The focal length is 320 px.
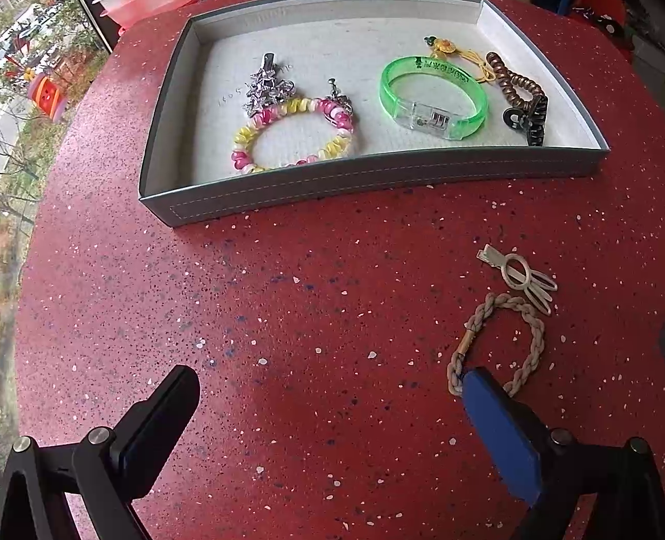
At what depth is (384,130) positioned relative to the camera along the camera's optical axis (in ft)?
0.60

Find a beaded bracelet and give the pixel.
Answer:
[294, 136]

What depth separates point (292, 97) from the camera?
186 millimetres

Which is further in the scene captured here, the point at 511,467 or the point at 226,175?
the point at 226,175

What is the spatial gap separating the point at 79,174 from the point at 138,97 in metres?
0.09

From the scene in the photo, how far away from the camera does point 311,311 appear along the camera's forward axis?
15.4 cm

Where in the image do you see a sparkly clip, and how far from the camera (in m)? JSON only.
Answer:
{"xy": [268, 85], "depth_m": 0.191}

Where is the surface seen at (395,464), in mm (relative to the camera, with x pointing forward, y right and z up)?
(129, 30, -93)

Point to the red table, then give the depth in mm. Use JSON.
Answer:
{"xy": [276, 337], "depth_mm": 151}

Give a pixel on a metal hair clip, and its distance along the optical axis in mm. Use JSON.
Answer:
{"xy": [523, 278], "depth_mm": 153}

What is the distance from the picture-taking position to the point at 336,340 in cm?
14.9

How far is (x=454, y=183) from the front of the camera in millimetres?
175

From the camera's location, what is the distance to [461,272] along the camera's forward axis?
158 millimetres

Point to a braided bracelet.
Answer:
[497, 342]

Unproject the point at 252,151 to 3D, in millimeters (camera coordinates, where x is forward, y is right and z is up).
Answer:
(182, -49, 73)

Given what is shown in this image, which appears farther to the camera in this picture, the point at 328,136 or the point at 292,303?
the point at 328,136

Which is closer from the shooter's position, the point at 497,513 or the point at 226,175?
the point at 497,513

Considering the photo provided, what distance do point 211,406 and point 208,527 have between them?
7.2cm

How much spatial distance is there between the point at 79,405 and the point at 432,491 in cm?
20.9

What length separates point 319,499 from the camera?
0.12 meters

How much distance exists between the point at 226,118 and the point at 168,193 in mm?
87

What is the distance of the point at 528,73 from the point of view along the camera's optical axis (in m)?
0.20

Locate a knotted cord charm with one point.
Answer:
(444,46)
